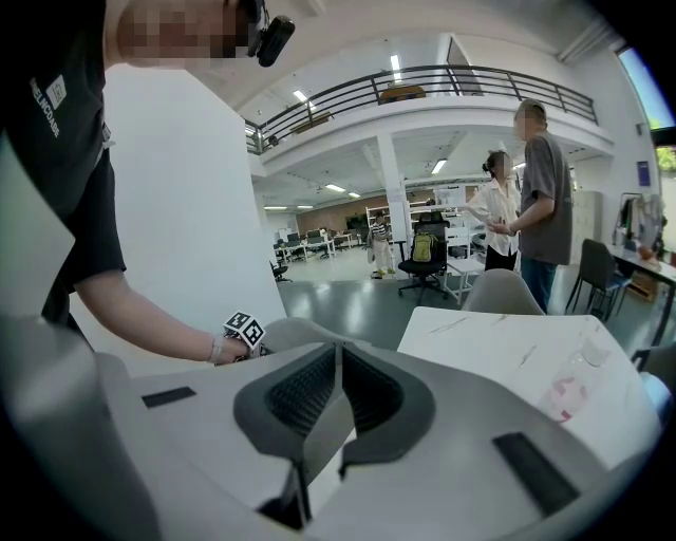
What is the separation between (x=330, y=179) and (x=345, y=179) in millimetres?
554

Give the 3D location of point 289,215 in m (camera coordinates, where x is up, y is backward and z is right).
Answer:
(1.696, -5.010, -1.656)

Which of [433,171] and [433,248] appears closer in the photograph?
[433,248]

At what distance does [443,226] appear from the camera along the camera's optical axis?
5.993 feet

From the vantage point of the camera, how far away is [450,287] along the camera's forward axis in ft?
6.266

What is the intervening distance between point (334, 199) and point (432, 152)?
304.4 centimetres

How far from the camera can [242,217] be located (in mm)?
915

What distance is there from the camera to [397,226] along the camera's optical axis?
7.475ft

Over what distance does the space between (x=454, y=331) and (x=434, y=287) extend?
66.16 inches

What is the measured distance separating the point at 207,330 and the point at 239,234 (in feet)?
1.942

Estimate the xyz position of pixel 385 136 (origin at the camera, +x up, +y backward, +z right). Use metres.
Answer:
(1.873, -1.882, 0.655)

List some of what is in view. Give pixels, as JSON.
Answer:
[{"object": "tabletop", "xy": [507, 350]}]

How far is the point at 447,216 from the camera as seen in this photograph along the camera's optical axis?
6.657 ft

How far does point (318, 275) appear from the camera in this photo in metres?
3.729

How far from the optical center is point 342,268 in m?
3.878

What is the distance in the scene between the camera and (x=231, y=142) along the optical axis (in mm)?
776

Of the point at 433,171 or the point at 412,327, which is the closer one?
the point at 412,327

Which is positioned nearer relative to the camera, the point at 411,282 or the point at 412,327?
the point at 412,327
